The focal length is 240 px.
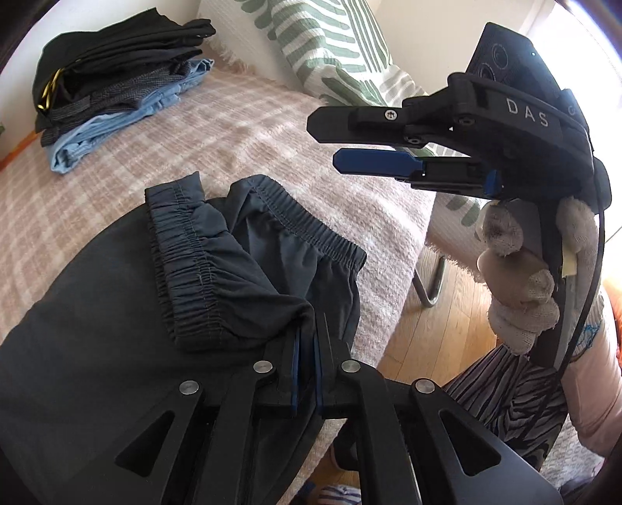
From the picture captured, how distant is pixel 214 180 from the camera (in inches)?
7.55

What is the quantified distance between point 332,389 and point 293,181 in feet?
0.625

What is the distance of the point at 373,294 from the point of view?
7.16 inches

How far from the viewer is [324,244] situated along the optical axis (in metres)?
0.175

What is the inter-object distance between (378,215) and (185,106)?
291mm

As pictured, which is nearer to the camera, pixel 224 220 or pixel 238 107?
pixel 224 220

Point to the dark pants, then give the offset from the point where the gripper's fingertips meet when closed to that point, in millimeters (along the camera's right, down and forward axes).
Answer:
(117, 311), offset (-116, -2, -21)

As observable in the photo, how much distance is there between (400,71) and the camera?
610mm

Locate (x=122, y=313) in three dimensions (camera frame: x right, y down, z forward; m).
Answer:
(-0.112, 0.034, 0.111)

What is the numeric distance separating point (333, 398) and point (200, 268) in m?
0.094

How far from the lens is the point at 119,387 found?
0.091 metres

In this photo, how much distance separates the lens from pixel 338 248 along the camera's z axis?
17.6cm

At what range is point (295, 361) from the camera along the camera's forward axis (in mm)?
82

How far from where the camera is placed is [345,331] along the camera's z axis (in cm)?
14.9

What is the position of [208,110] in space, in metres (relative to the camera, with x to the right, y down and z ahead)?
(-0.130, -0.195, 0.254)

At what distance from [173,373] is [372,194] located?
0.775 feet

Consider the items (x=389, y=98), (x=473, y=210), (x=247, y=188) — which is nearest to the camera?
(x=247, y=188)

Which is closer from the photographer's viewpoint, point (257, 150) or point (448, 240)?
point (257, 150)

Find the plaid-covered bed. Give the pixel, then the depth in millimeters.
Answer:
[272, 128], 257 millimeters
